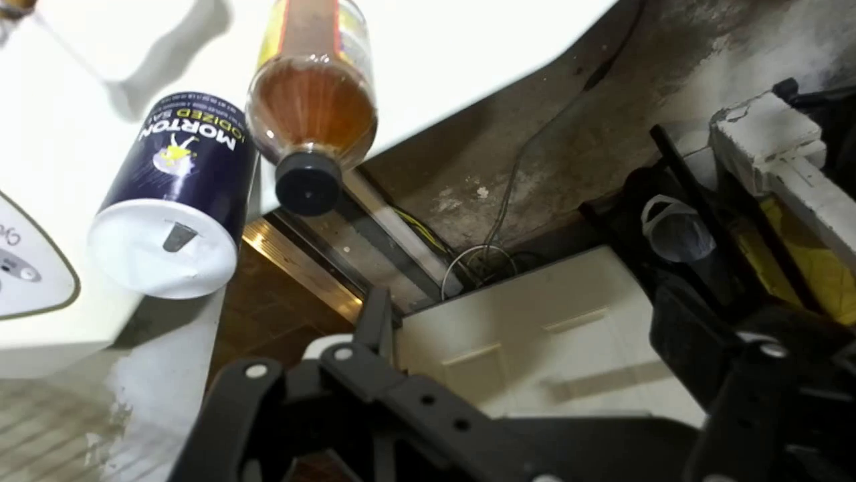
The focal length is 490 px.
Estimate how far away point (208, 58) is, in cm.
35.3
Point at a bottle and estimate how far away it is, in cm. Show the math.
Location: (311, 110)
Opposite edges: (246, 108), (376, 108)
Apparent size = 376 - 246 = 130 px
Real size ≈ 6.1 cm
Depth = focal length · real size / apparent size = 490 · 6.1 / 130 = 23.0 cm
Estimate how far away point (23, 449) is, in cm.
57.0
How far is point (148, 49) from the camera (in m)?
0.34
